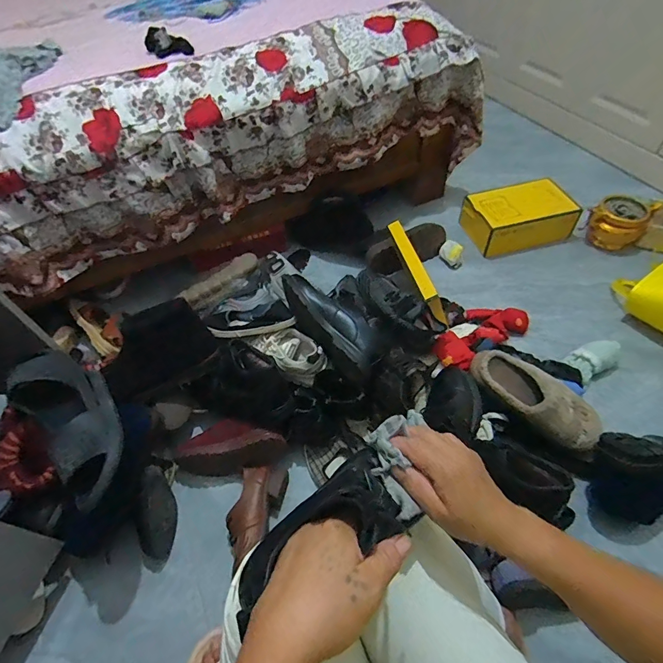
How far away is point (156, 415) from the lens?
0.826m

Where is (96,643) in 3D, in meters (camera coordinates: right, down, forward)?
(-0.412, 0.547, 0.694)

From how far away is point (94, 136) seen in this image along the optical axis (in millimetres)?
841

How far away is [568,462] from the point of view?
76.9cm

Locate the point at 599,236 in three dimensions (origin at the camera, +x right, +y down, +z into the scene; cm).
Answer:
(76.8, -27.2, 113.5)

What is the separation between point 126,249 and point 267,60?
576 millimetres

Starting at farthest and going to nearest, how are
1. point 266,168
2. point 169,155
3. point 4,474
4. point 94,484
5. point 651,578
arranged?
point 266,168 → point 169,155 → point 4,474 → point 94,484 → point 651,578

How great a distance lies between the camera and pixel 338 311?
82.8 cm

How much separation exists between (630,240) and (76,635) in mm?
1555

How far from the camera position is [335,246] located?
4.060ft

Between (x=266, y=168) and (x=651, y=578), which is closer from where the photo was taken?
(x=651, y=578)

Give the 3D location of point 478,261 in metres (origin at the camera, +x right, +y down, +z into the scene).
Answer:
(0.432, -0.207, 1.160)

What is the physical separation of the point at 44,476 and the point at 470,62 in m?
1.309

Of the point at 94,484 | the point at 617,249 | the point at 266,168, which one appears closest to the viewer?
the point at 94,484

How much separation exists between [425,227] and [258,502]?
0.837 metres

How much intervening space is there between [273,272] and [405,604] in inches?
31.92

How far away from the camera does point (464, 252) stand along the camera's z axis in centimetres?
117.0

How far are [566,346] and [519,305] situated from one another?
0.503 ft

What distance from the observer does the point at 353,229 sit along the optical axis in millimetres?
1202

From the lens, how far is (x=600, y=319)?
1.012 metres

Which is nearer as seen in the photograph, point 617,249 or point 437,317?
point 437,317

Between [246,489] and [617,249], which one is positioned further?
[617,249]

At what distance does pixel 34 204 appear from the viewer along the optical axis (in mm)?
855
